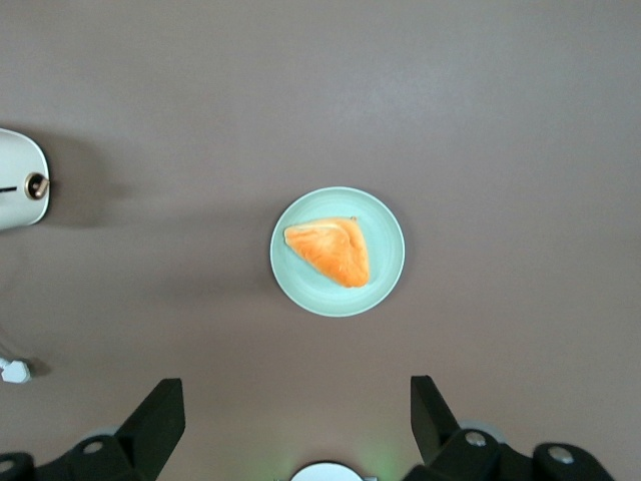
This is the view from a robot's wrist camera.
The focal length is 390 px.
1. Estimate how far from the lens the green plate at (305,286) is.
about 59.5 centimeters
